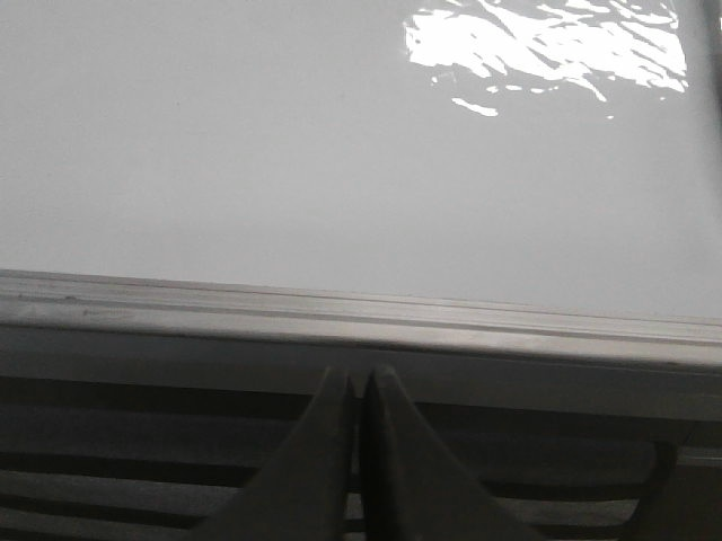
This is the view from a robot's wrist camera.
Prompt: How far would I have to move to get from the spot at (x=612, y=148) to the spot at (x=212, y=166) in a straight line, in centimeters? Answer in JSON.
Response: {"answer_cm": 15.7}

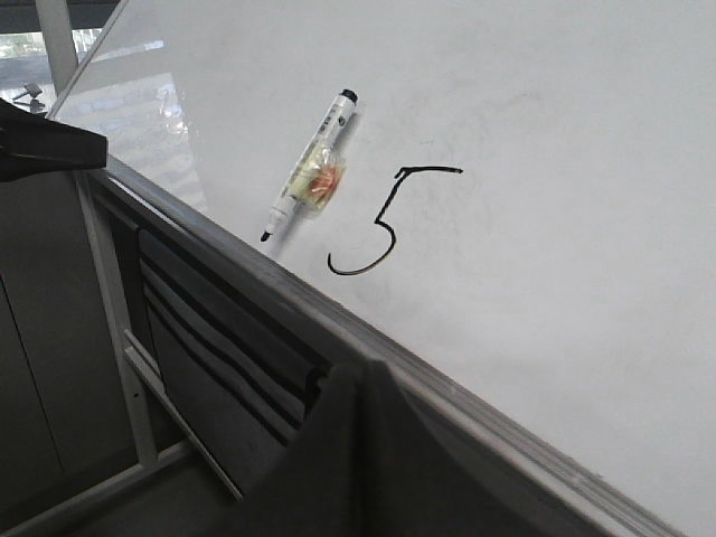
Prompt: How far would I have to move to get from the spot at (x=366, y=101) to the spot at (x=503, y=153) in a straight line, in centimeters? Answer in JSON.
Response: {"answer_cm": 13.6}

